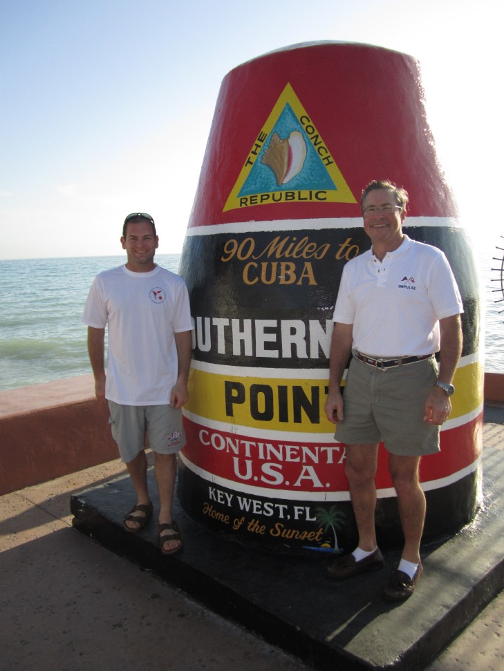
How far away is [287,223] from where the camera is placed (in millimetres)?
3055

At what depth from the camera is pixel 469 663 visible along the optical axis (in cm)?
252

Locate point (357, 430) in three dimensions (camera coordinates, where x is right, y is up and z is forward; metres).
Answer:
(0.51, -0.46, 2.76)

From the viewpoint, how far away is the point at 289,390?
10.0ft

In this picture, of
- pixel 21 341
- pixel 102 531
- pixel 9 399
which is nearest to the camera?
pixel 102 531

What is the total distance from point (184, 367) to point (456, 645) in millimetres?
1944

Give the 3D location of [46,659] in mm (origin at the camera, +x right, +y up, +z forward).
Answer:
(-965, -1525, 2678)

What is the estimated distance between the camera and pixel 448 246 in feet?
10.5

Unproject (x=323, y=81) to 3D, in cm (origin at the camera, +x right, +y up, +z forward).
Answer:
(39, 139, 313)

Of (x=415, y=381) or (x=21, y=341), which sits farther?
(x=21, y=341)

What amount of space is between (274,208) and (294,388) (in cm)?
97

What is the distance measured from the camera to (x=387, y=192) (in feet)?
8.34

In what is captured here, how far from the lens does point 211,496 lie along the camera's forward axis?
3.45 meters

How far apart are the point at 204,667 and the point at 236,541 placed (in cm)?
84

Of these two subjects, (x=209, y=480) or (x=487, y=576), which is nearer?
(x=487, y=576)

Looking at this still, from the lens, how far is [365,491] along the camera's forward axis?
2.86 metres

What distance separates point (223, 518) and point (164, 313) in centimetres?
128

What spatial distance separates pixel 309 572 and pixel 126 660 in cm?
98

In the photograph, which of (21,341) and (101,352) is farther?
(21,341)

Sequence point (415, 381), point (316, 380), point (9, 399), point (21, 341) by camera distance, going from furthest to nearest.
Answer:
point (21, 341) → point (9, 399) → point (316, 380) → point (415, 381)

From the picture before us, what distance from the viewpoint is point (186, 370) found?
331 centimetres

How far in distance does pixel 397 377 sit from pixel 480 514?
152 centimetres

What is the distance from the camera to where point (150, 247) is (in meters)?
3.24
